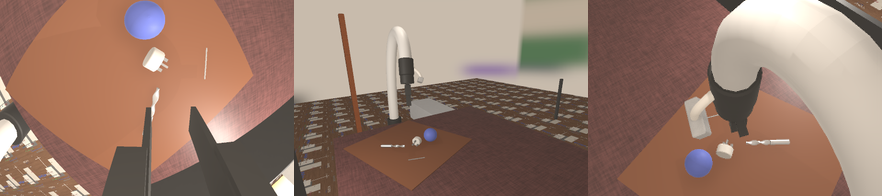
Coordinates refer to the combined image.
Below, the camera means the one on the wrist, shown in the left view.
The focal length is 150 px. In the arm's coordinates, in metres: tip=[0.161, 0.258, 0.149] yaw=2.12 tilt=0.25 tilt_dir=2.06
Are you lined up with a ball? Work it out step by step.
Ball: pixel (144, 19)
Spot straight below the gripper: (136, 71)
Gap right in the picture ≈ 0.005 m
Gap up in the picture ≈ 0.090 m
Picture right, in the arm's axes = (cos(yaw), sin(yaw)) = (cos(2.12), sin(2.12)) = (-0.522, 0.853)
Picture up, in the arm's axes = (-sin(yaw), cos(yaw)) = (-0.853, -0.522)
Move = gap right * picture right + gap up * picture up = 0.005 * (-0.522, 0.853) + 0.090 * (-0.853, -0.522) = (-0.079, -0.043) m
Target = tip + move = (0.161, 0.258) + (-0.079, -0.043) = (0.082, 0.215) m
Distance to move = sqrt((-0.079)^2 + (-0.043)^2) = 0.090 m
Lined up (within 0.02 m)? 0.090 >= 0.02, so no
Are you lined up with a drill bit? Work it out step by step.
Drill bit: pixel (154, 102)
Spot straight below the gripper: (136, 71)
Gap right in the picture ≈ 0.032 m
Gap up in the picture ≈ -0.063 m
Picture right, in the arm's axes = (cos(yaw), sin(yaw)) = (cos(2.12), sin(2.12)) = (-0.522, 0.853)
Picture up, in the arm's axes = (-sin(yaw), cos(yaw)) = (-0.853, -0.522)
Move = gap right * picture right + gap up * picture up = 0.032 * (-0.522, 0.853) + (-0.063) * (-0.853, -0.522) = (0.037, 0.060) m
Target = tip + move = (0.161, 0.258) + (0.037, 0.060) = (0.198, 0.318) m
Distance to move = sqrt(0.037^2 + 0.060^2) = 0.070 m
Lined up (within 0.02 m)? 0.070 >= 0.02, so no
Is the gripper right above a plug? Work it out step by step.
Plug: pixel (155, 60)
Spot straight below the gripper: (136, 71)
Gap right in the picture ≈ 0.027 m
Gap up in the picture ≈ 0.025 m
Picture right, in the arm's axes = (cos(yaw), sin(yaw)) = (cos(2.12), sin(2.12)) = (-0.522, 0.853)
Picture up, in the arm's axes = (-sin(yaw), cos(yaw)) = (-0.853, -0.522)
Move = gap right * picture right + gap up * picture up = 0.027 * (-0.522, 0.853) + 0.025 * (-0.853, -0.522) = (-0.035, 0.010) m
Target = tip + move = (0.161, 0.258) + (-0.035, 0.010) = (0.126, 0.268) m
Distance to move = sqrt((-0.035)^2 + 0.010^2) = 0.036 m
Lined up (within 0.02 m)? 0.036 >= 0.02, so no
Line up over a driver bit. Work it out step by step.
Driver bit: pixel (205, 63)
Spot straight below the gripper: (136, 71)
Gap right in the picture ≈ 0.151 m
Gap up in the picture ≈ 0.012 m
Picture right, in the arm's axes = (cos(yaw), sin(yaw)) = (cos(2.12), sin(2.12)) = (-0.522, 0.853)
Picture up, in the arm's axes = (-sin(yaw), cos(yaw)) = (-0.853, -0.522)
Move = gap right * picture right + gap up * picture up = 0.151 * (-0.522, 0.853) + 0.012 * (-0.853, -0.522) = (-0.089, 0.123) m
Target = tip + move = (0.161, 0.258) + (-0.089, 0.123) = (0.072, 0.381) m
Distance to move = sqrt((-0.089)^2 + 0.123^2) = 0.152 m
Lined up before the move (within 0.02 m)? 0.152 >= 0.02, so no
